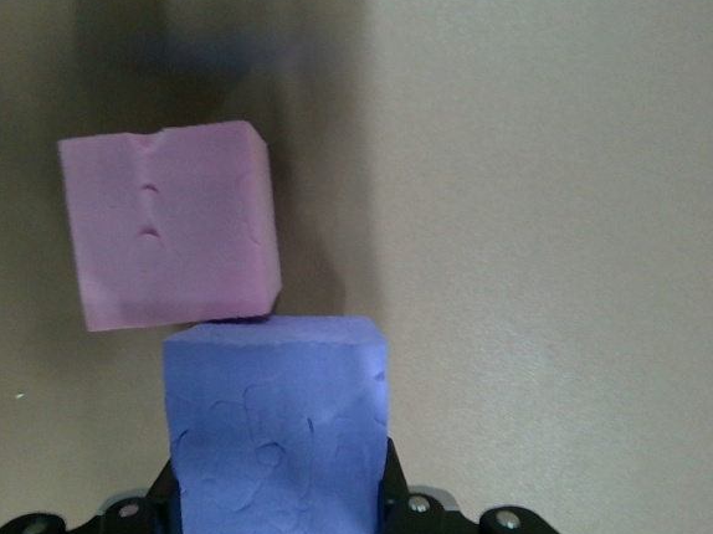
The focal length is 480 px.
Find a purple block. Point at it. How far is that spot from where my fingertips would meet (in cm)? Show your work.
Where the fingertips would meet: pixel (286, 457), depth ≈ 16.4 cm
Purple block: pixel (278, 401), depth ≈ 12.1 cm
Ahead = object depth - fingertip depth = 12.1 - 16.4 = -4.3 cm
Right of the fingertips ≈ 0.1 cm
Down from the fingertips ≈ -3.0 cm
Straight-line distance = √(ahead² + right² + down²) = √((-4.3)² + 0.1² + (-3.0)²) = 5.2 cm
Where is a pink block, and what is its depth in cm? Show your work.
Location: (170, 206)
Opposite edges: (161, 130), (181, 321)
Apparent span = √((181 - 161)² + (321 - 130)²) = 192 px
Actual span ≈ 6.0 cm
Depth = focal length × actual span / apparent span = 480 × 6.0 / 192 = 15.0 cm
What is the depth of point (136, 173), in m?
0.149
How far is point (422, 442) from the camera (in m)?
0.213
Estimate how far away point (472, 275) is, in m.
0.201
